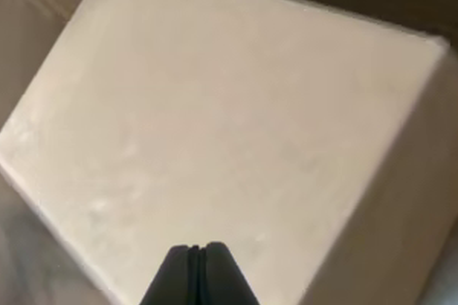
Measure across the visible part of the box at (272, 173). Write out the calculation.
Real size ≈ 23.6 cm
Edge pixels: (21, 100), (449, 226)
Size in the image = √((449 - 21)² + (226 - 100)²) = 446 px
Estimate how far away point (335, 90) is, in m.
0.170
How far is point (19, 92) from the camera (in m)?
0.540
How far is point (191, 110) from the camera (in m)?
0.211
